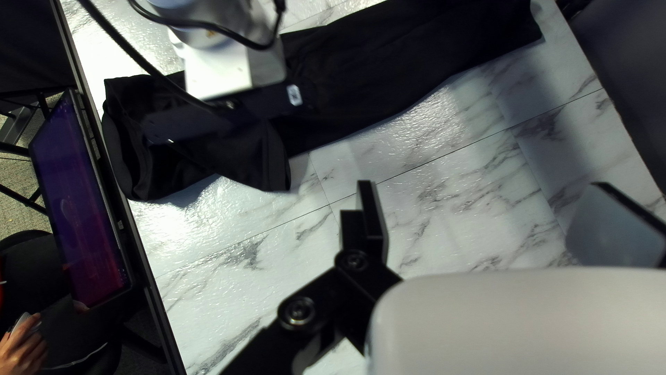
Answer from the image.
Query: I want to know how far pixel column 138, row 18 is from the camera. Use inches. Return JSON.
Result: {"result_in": 25}
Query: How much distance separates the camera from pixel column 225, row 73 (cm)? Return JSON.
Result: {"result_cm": 36}
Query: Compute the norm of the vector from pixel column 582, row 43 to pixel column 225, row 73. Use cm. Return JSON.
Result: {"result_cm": 57}
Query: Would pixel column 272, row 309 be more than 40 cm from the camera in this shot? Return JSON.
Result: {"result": true}
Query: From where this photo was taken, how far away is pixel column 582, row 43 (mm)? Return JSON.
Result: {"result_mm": 582}
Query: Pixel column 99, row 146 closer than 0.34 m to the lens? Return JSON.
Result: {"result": false}
